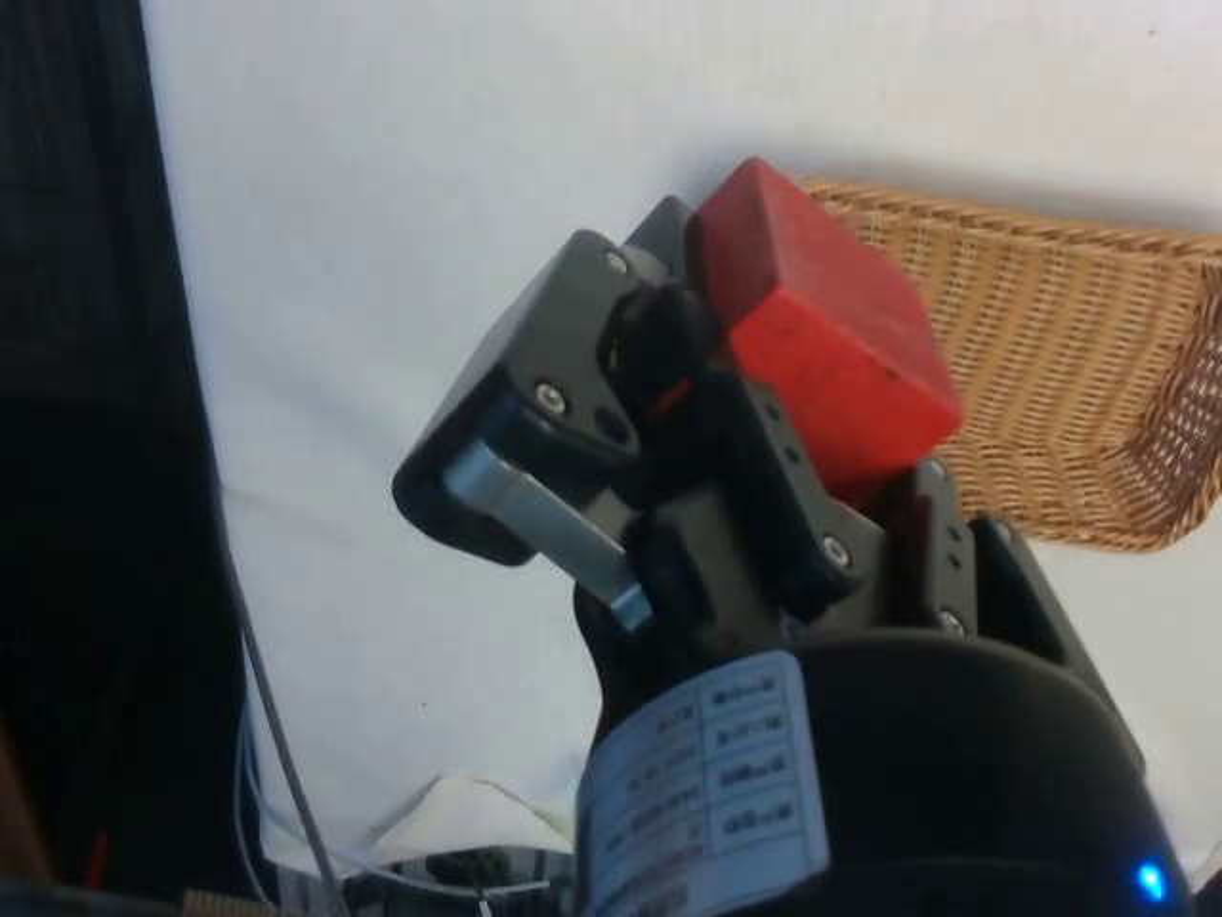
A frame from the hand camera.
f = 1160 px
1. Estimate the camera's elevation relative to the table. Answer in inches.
20.5
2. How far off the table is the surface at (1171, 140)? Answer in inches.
0.0
